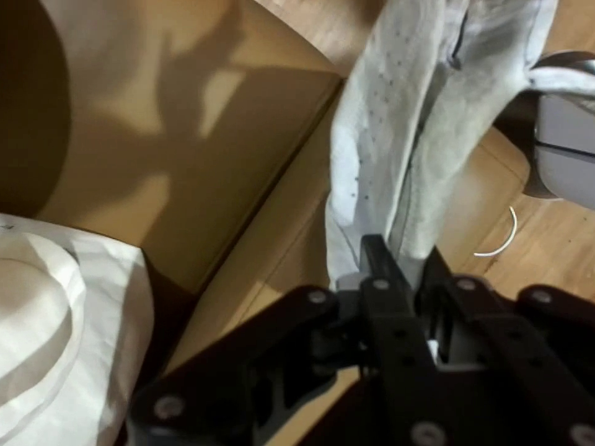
Need the closer of the spot at pixel (175, 424) and the spot at pixel (90, 173) to the camera. Tell me briefly. I'd say the spot at pixel (175, 424).
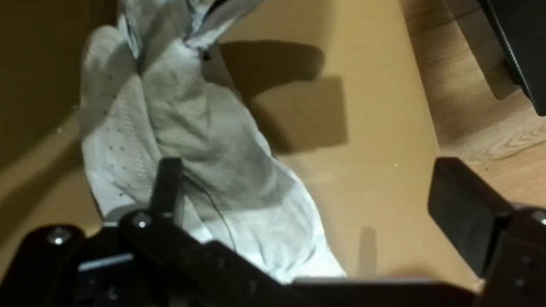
Need the closer of the spot at pixel (494, 228) and the spot at pixel (293, 192) to the camera. Tell me briefly. I'd say the spot at pixel (494, 228).
